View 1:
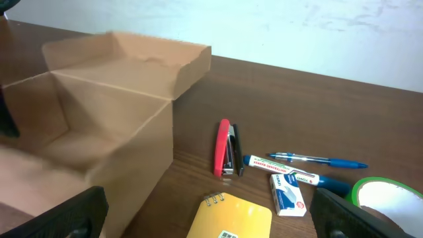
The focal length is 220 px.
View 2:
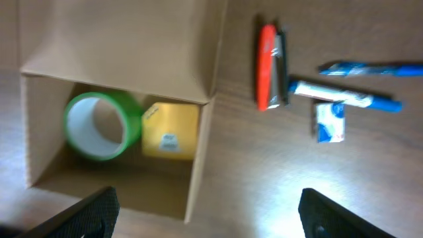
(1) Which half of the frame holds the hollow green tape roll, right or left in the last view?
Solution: left
